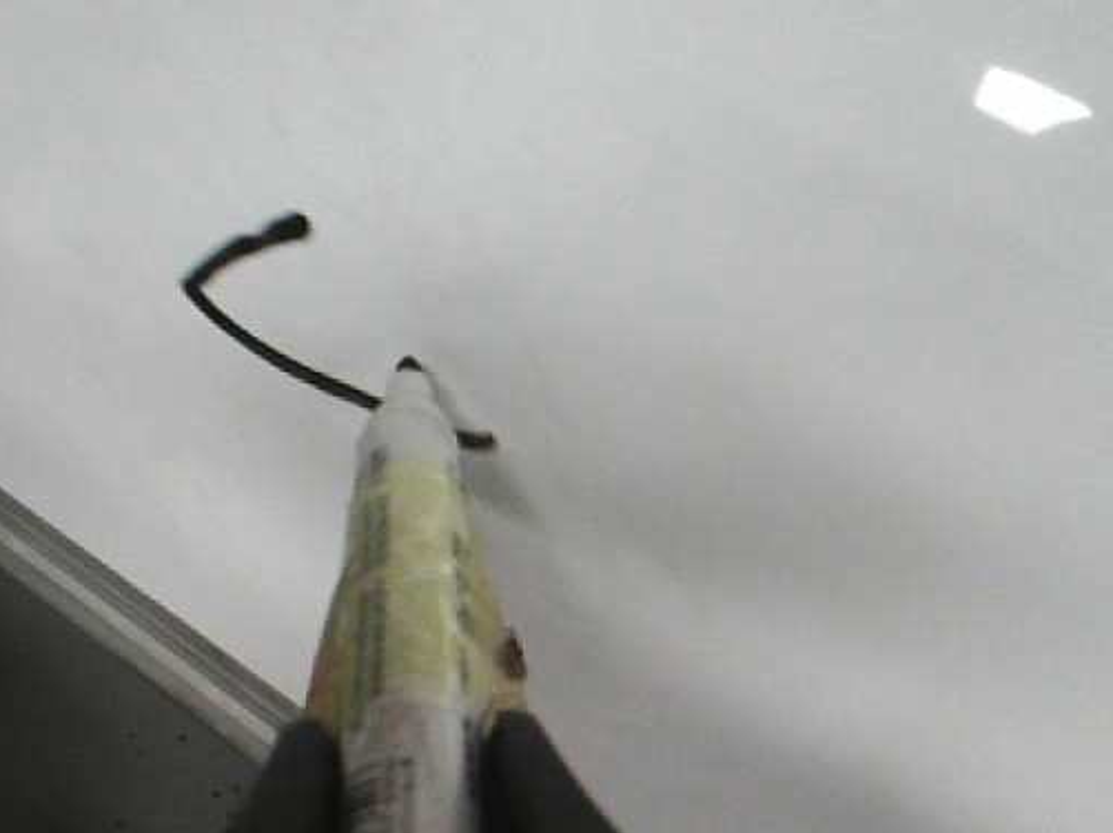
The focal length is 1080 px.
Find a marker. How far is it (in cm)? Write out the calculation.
Position in the image: (415, 663)
Edge pixels: (307, 711), (502, 711)
Apparent size = 502 - 307 = 195 px
Real size ≈ 2.1 cm
Depth = focal length · real size / apparent size = 1080 · 2.1 / 195 = 11.6 cm
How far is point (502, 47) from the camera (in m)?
0.156
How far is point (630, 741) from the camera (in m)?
0.194
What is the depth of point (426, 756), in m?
0.103
